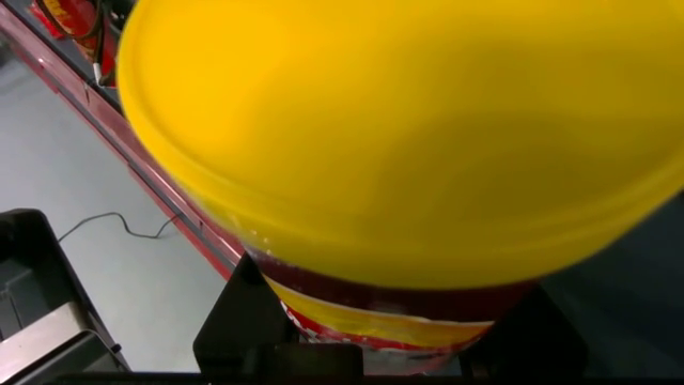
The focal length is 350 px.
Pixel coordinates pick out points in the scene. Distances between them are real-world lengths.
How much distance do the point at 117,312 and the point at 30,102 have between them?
1.300 meters

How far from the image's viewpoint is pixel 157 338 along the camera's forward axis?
1.191 meters

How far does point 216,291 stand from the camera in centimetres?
123.4

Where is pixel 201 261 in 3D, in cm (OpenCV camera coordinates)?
(-51.7, 25.6, 130.2)

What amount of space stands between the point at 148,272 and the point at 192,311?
262 mm

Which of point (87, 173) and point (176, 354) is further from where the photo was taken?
point (87, 173)

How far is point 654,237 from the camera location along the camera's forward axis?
29.9 cm

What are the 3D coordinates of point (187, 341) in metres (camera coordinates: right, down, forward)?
(-0.512, 0.498, 1.169)

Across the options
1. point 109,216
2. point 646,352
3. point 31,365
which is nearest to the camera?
point 646,352

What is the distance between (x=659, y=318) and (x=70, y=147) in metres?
2.065

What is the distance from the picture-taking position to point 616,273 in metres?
0.283

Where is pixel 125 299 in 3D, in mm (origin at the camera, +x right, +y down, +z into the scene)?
(-786, 393, 1277)

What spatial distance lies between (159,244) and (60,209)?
514 millimetres

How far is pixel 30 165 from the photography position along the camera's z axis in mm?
1594

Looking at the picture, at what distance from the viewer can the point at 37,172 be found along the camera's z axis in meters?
1.575

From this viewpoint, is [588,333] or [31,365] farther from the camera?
[31,365]

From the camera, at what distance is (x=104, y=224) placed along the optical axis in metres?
1.455

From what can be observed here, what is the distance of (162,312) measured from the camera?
4.044 feet

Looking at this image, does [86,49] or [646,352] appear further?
[86,49]

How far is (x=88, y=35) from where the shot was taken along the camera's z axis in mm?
442

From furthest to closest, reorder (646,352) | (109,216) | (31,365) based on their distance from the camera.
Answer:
(109,216), (31,365), (646,352)

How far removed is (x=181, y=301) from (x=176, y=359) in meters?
0.192

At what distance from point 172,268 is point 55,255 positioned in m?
0.844
